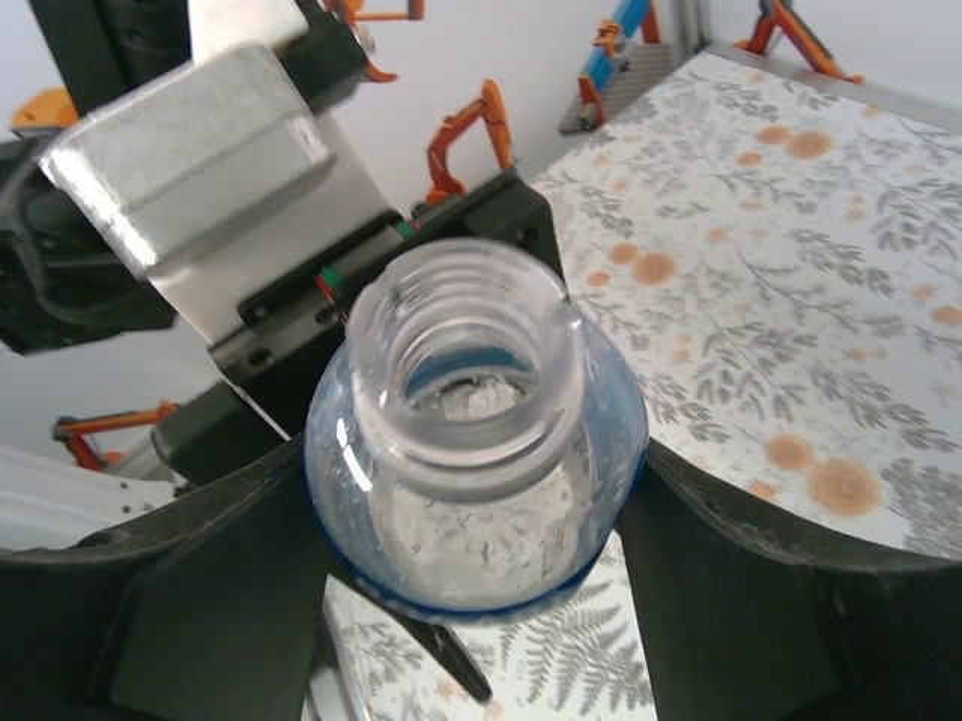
Distance, please: fingertips to the bottle. Answer in inches. Roughly is fine. Answer in JSON. Answer: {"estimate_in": 2}
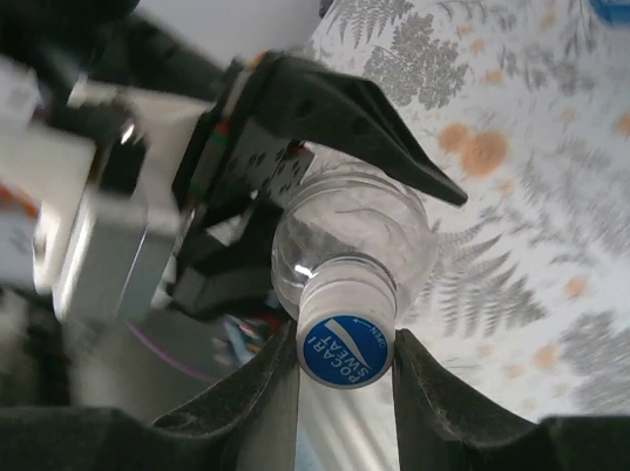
Distance, please: fingertips to the blue-labelled bottle near <353, 260>. Answer in inches. Roughly is fine. Answer in JSON. Answer: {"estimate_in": 1}
